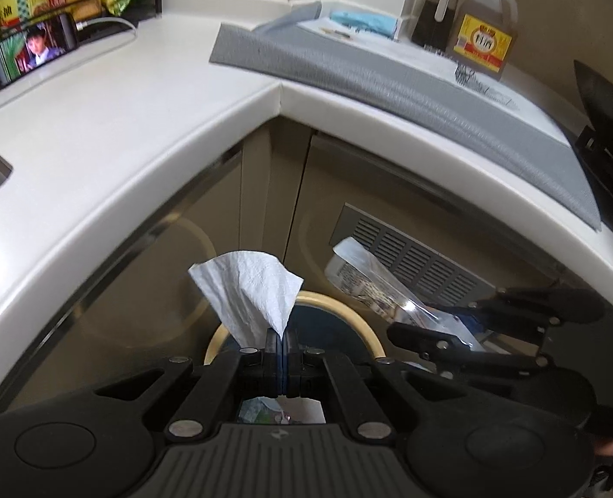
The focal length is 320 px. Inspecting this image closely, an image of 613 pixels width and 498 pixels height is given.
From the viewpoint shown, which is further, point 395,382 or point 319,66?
point 319,66

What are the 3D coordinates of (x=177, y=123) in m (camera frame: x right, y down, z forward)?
(-0.101, -0.101, 0.229)

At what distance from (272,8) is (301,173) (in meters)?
0.312

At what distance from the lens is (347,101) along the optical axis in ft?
0.967

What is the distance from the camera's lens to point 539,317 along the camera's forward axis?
168 mm

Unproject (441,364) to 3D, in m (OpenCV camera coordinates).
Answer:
(0.080, 0.066, 0.168)

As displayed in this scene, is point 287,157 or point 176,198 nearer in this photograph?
point 176,198

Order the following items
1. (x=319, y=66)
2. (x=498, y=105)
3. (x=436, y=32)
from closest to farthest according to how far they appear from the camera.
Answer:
1. (x=319, y=66)
2. (x=498, y=105)
3. (x=436, y=32)

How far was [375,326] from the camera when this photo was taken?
552 millimetres

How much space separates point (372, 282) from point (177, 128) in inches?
7.33

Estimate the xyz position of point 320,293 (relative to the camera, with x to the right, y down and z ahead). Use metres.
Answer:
(0.024, 0.078, 0.563)

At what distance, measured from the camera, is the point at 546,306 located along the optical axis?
167mm

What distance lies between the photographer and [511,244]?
316 mm

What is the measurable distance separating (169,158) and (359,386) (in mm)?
195

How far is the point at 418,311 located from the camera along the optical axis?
20.8cm

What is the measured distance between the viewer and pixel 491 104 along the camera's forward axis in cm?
39.7

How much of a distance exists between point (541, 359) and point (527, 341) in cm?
4.6

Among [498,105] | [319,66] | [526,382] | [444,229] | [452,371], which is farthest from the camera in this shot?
[498,105]

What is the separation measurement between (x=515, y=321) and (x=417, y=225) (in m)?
0.206

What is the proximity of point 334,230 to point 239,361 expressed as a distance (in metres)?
0.352

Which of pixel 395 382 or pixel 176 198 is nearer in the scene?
pixel 395 382

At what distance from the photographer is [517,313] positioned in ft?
0.591

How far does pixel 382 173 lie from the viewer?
34.6 centimetres
